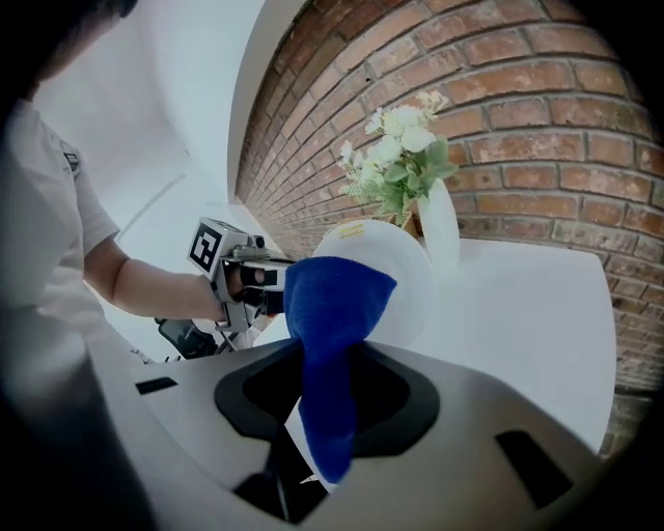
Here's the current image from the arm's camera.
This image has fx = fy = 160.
point <279, 329> depth from viewpoint: 0.498 m.
point-to-point distance point <261, 182>–the cloth at pixel <330, 333>: 1.176 m.
camera range to point <227, 157>: 0.671 m.
depth reading for point <239, 139>: 0.589 m.
depth reading for the cloth at pixel <330, 333>: 0.076 m.
